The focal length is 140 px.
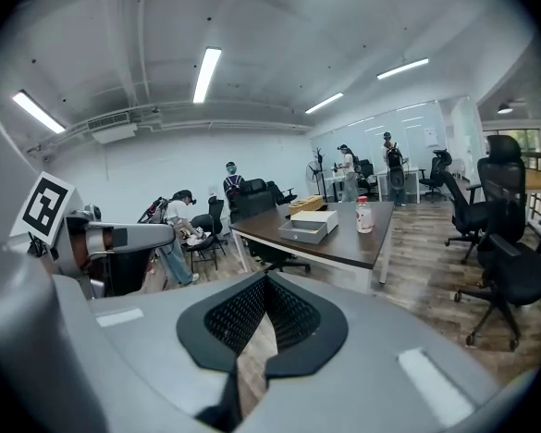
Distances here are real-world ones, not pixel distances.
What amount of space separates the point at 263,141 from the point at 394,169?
3.627 m

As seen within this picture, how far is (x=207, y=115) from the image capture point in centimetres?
271.3

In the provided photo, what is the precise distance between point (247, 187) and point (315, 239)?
1168 mm

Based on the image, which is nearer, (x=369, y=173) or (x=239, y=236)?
(x=239, y=236)

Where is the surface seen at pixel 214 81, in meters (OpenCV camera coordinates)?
(-1.334, -3.129, 2.277)

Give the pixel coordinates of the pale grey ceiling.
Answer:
[158,28]

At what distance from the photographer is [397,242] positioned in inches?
56.82

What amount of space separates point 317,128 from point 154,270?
6265mm

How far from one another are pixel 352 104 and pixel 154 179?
5797 mm

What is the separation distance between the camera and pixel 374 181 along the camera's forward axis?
336.7cm

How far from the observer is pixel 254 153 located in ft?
12.735

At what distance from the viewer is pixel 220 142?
3331 millimetres

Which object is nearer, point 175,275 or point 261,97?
point 175,275

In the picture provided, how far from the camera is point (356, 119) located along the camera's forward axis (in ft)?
10.661

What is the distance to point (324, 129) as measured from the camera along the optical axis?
13.938 feet

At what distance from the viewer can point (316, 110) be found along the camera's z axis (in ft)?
13.449

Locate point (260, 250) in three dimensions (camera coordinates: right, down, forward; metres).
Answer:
(-0.093, 0.313, 1.276)

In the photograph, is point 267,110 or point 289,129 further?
point 289,129
